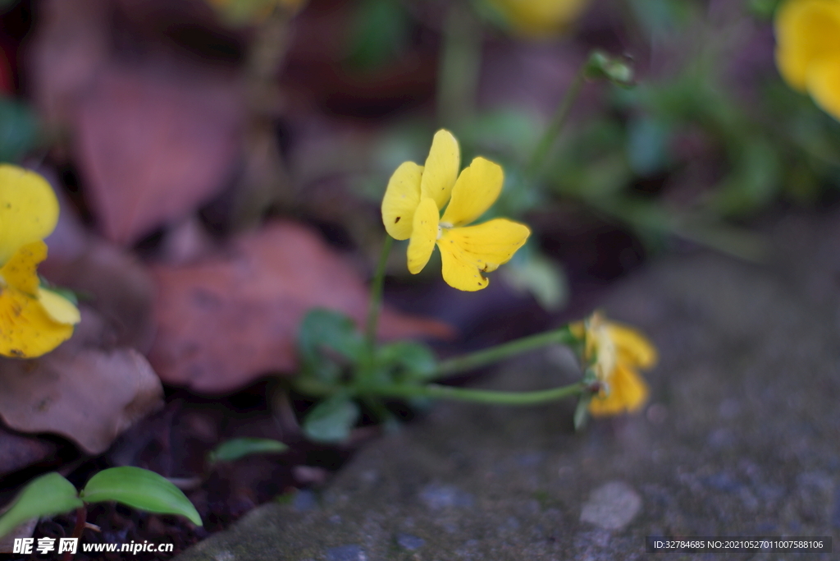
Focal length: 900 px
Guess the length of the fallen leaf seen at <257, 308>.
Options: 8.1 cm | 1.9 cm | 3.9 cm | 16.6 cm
8.1 cm

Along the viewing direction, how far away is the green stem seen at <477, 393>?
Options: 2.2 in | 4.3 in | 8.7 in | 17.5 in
8.7 in

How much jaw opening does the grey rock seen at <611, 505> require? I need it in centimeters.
1.2 cm

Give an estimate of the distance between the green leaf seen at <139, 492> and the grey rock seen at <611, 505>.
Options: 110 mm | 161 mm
110 mm

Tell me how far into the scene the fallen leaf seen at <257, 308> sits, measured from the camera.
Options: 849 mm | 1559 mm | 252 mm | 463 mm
252 mm

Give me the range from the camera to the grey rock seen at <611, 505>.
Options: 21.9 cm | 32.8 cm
21.9 cm

